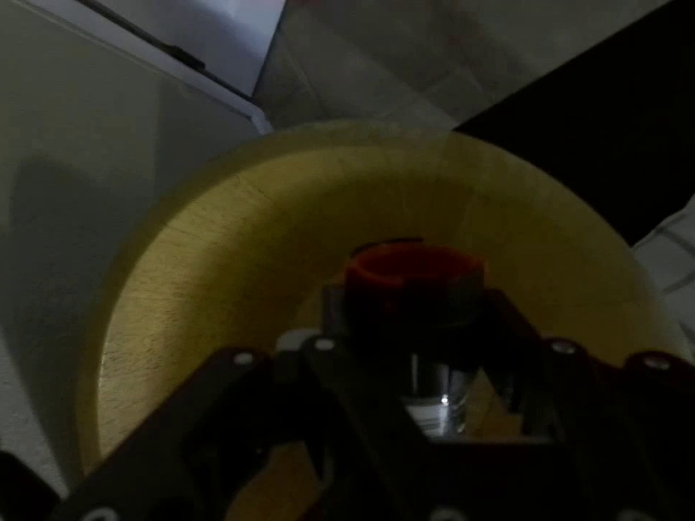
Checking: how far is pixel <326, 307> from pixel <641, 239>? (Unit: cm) 28.8 centimeters
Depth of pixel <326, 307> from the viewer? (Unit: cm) 14.9 centimeters
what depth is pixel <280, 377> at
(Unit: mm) 120 millimeters
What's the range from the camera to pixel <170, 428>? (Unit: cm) 9.3 centimeters
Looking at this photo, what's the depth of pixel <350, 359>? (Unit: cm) 11.8 centimeters
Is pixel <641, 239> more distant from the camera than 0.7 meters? no
